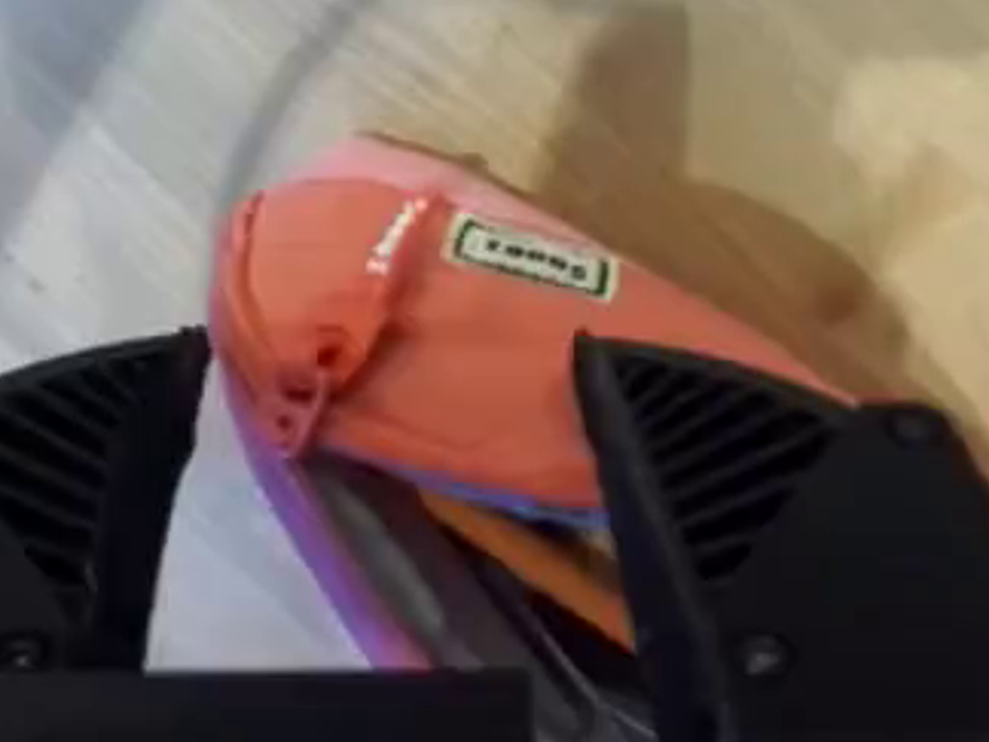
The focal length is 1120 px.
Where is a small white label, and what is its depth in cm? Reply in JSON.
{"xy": [492, 245], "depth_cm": 23.3}
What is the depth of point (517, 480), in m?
0.212
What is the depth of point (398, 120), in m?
0.274
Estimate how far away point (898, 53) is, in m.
0.250
